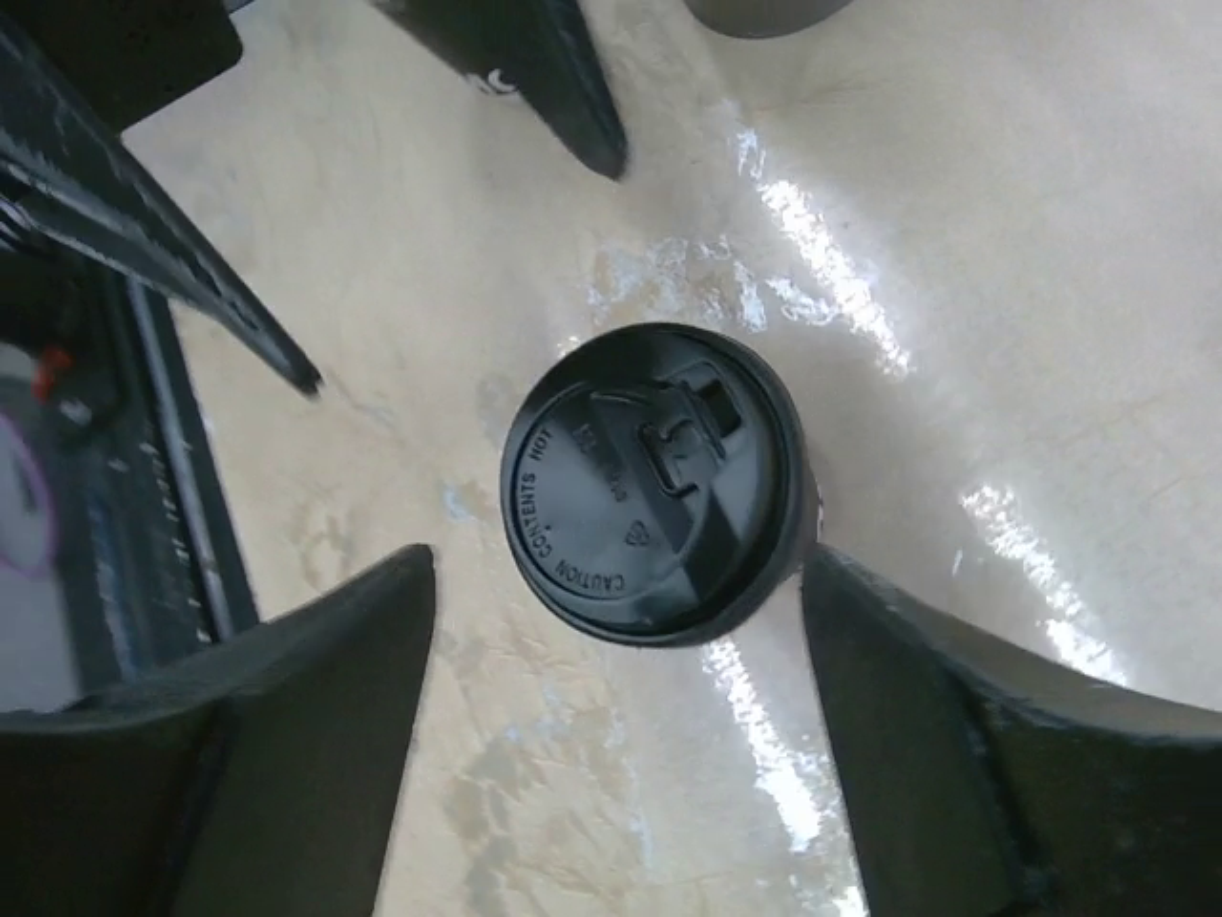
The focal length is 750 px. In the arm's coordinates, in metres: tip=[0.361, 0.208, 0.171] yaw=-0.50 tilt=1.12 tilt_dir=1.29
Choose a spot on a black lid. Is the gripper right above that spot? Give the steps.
Black lid: at (655, 459)
Spot straight below the gripper: (690, 571)
Gap right in the image ≈ -0.009 m
Gap up in the image ≈ 0.028 m
Image right, in the arm's axes = (cos(yaw), sin(yaw)) = (cos(-0.50), sin(-0.50)) = (0.878, -0.479)
Image up, in the arm's axes = (-sin(yaw), cos(yaw)) = (0.479, 0.878)
Move = gap right * image right + gap up * image up = -0.009 * (0.878, -0.479) + 0.028 * (0.479, 0.878) = (0.006, 0.029) m
New position = tip + move = (0.361, 0.208) + (0.006, 0.029) = (0.367, 0.237) m
Length of the move = sqrt(0.006^2 + 0.029^2) = 0.030 m
Lined up (within 0.02 m)? 0.030 >= 0.02, so no
